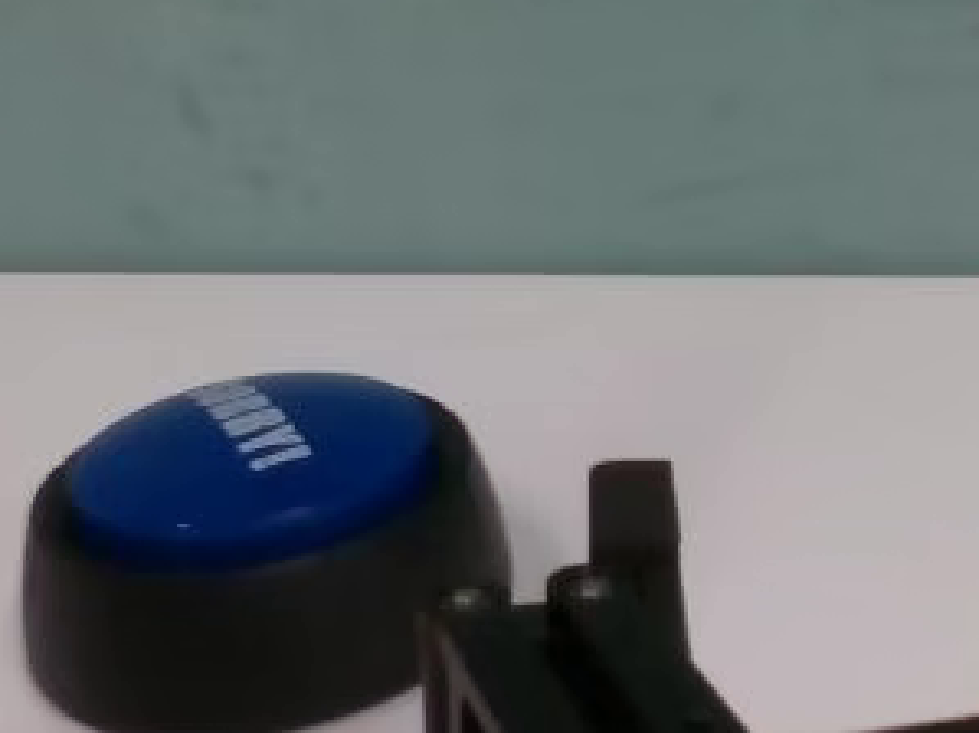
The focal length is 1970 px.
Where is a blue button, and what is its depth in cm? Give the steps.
Location: (240, 472)
Edges: (69, 496), (430, 448)
Size in pixels = √((430 − 69)² + (496 − 448)²) = 364 px
Physical size ≈ 6.2 cm
Distance from the camera = focal length × physical size / size in pixels = 1970 × 6.2 / 364 = 33.6 cm
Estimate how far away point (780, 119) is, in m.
0.495
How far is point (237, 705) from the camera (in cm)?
32.2
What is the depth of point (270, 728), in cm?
32.4
